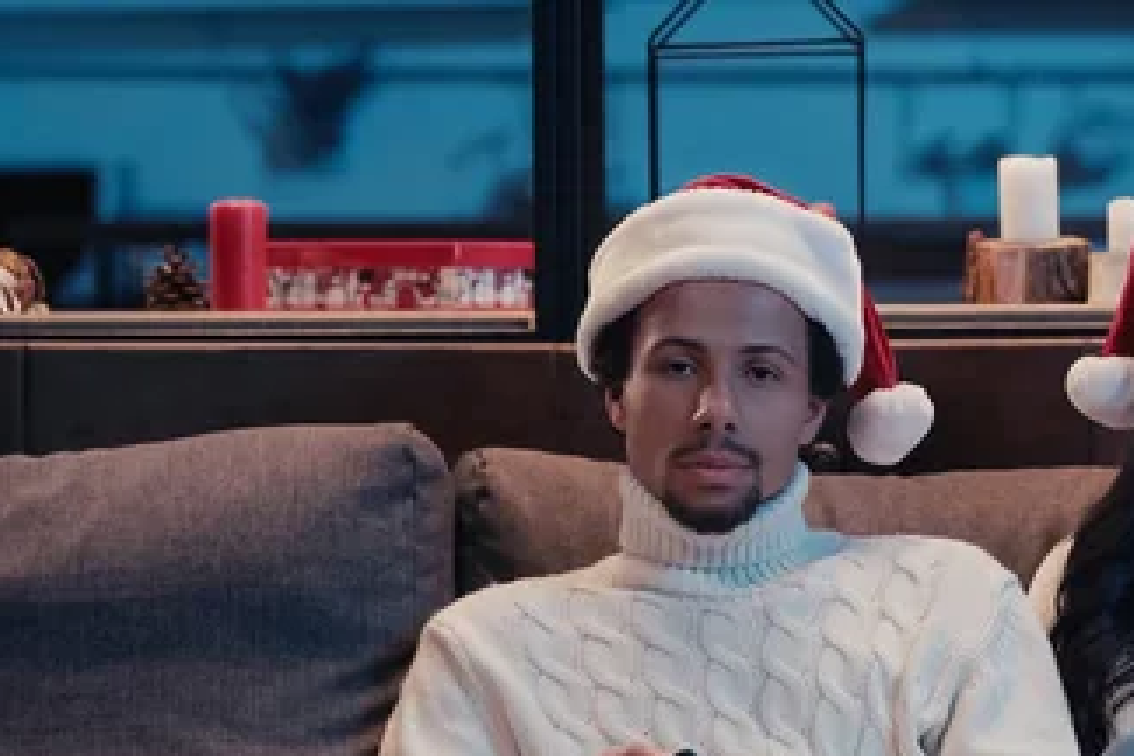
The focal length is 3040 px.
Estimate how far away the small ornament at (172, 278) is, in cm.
319.7
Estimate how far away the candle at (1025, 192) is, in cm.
311.7
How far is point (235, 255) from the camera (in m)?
3.215
